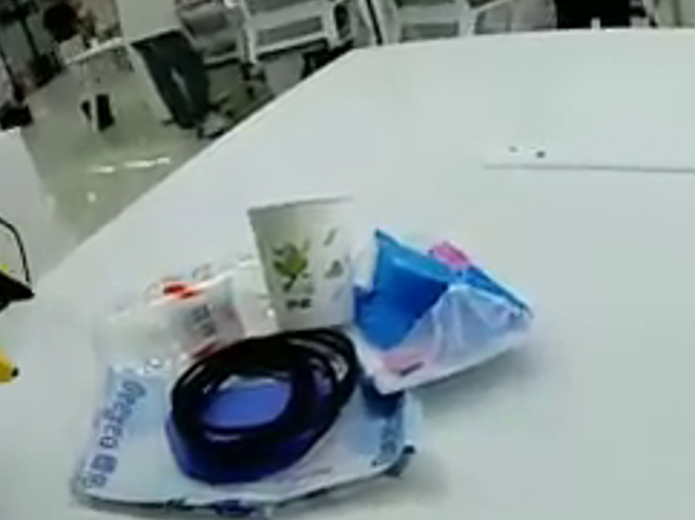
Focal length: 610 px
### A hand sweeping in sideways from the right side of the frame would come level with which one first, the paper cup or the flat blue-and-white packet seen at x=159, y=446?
the paper cup

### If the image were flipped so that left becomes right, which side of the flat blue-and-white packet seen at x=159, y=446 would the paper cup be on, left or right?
left

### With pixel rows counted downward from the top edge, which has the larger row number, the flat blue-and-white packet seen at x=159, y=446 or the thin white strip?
the flat blue-and-white packet

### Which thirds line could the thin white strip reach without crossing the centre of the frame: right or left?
right

